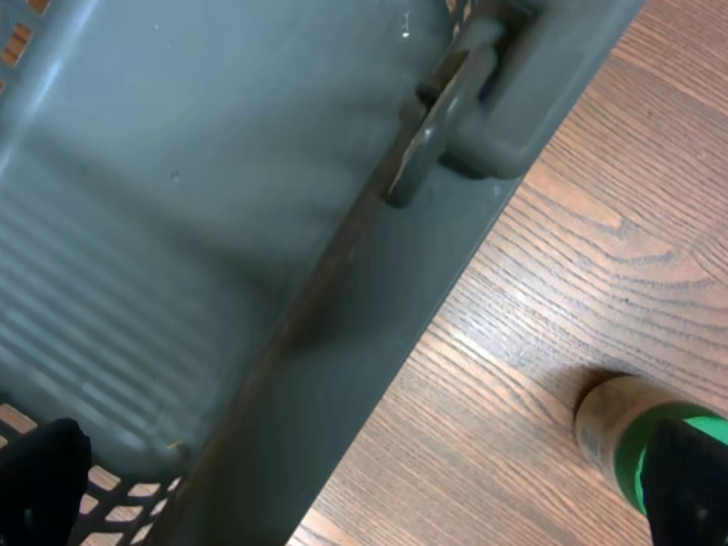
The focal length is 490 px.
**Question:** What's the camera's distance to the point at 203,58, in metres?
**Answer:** 0.311

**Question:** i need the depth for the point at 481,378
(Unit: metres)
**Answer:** 0.335

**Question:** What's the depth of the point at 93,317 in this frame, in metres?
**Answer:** 0.324

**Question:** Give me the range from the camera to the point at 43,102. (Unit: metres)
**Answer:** 0.314

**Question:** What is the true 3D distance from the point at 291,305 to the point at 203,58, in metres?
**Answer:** 0.168

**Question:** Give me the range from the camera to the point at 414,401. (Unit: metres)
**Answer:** 0.338

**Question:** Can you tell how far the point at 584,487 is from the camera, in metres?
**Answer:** 0.334

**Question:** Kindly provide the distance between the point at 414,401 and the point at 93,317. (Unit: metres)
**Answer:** 0.225

